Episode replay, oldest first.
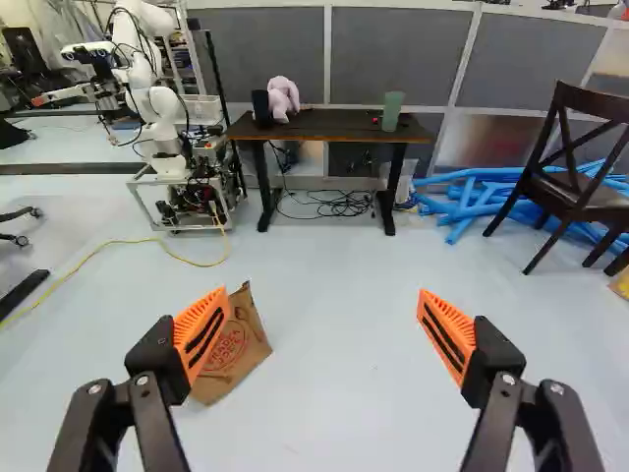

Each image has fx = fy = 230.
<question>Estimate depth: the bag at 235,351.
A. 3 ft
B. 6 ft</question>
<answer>A.</answer>
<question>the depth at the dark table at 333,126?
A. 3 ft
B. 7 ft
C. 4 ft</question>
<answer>C.</answer>
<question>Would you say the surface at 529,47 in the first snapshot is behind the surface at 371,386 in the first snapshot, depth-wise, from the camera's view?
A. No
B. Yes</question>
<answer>B.</answer>
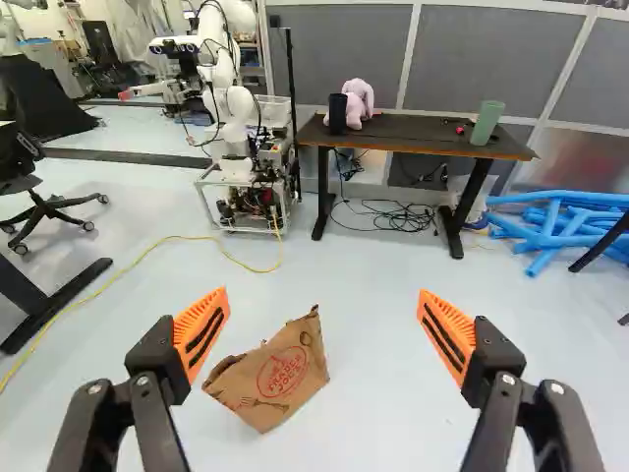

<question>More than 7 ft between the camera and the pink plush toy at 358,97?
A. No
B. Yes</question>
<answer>A.</answer>
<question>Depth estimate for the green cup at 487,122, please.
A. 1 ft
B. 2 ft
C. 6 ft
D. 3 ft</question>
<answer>D.</answer>
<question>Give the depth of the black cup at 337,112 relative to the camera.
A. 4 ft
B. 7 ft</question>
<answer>A.</answer>
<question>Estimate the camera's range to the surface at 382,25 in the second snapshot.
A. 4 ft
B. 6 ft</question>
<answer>A.</answer>
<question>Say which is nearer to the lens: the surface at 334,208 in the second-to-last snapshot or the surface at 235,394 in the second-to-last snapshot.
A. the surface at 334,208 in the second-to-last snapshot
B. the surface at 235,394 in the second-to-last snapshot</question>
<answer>B.</answer>
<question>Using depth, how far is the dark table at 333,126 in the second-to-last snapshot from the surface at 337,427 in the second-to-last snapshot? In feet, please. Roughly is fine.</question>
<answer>5 ft</answer>
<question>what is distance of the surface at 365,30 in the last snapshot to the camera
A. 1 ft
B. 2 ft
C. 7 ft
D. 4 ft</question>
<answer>D.</answer>
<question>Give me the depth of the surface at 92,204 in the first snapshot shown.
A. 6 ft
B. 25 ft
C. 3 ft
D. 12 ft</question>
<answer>A.</answer>
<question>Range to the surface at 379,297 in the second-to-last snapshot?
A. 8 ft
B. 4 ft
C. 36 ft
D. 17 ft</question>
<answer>B.</answer>
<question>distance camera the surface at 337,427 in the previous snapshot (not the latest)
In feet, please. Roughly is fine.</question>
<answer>3 ft</answer>
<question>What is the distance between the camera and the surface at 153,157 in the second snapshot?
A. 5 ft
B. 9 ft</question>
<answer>B.</answer>
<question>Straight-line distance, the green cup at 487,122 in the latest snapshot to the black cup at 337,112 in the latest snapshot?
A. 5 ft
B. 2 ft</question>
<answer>B.</answer>
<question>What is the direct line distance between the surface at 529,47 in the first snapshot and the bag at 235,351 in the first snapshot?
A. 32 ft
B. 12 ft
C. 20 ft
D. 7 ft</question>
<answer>D.</answer>
